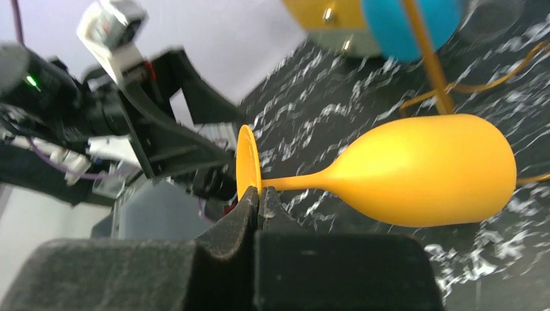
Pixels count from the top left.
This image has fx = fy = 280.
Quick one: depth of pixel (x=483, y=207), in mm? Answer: About 176 mm.
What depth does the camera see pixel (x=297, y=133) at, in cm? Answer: About 60.4 cm from the camera.
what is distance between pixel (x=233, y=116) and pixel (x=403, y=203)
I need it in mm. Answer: roughly 249 mm
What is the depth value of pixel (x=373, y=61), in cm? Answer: Depth: 55.3 cm.
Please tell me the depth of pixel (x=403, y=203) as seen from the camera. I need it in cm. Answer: Pixel (x=403, y=203) sits about 17.2 cm away.
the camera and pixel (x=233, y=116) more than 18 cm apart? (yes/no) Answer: Yes
